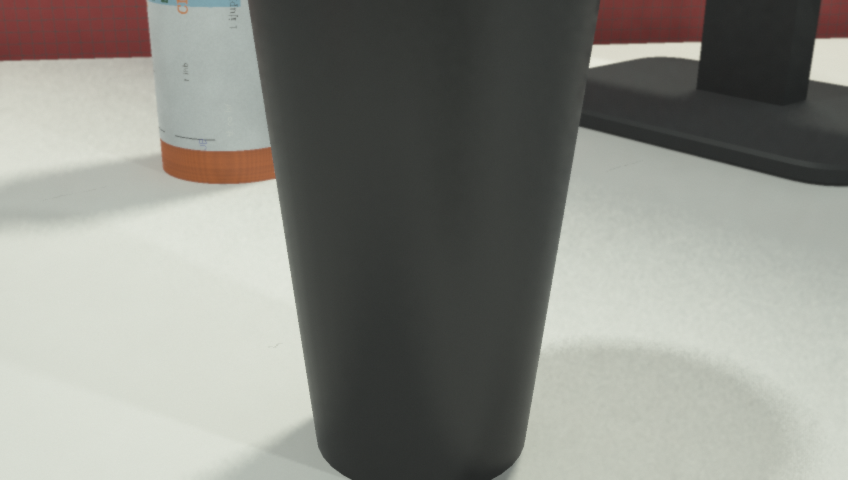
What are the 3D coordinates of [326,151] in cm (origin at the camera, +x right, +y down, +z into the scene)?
(-1.9, -1.7, 18.5)

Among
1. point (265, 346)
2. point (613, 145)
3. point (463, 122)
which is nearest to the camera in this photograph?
point (463, 122)

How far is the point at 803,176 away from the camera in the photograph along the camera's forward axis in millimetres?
428

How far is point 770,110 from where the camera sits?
1.690ft

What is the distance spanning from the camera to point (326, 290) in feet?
0.66

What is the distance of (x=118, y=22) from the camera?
2.382ft

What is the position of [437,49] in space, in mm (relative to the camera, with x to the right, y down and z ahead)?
(2, -34, 170)

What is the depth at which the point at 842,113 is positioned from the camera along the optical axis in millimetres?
510

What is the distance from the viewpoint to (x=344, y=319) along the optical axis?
0.20 metres

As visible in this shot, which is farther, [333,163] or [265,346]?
[265,346]

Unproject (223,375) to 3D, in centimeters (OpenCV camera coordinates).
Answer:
(-5.5, 3.7, 26.6)

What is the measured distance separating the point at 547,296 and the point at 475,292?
27mm

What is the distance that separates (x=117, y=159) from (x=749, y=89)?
0.34 meters

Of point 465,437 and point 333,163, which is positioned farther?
point 465,437

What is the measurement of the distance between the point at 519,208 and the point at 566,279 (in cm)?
14.2

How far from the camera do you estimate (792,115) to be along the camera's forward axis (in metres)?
0.51

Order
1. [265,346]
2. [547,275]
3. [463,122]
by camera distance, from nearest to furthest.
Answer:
1. [463,122]
2. [547,275]
3. [265,346]

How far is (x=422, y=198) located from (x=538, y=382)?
0.321 feet

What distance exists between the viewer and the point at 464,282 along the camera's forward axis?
193 mm

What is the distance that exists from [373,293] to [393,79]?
45 mm

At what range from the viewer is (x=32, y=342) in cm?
28.3

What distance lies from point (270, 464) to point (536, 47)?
11.6 centimetres
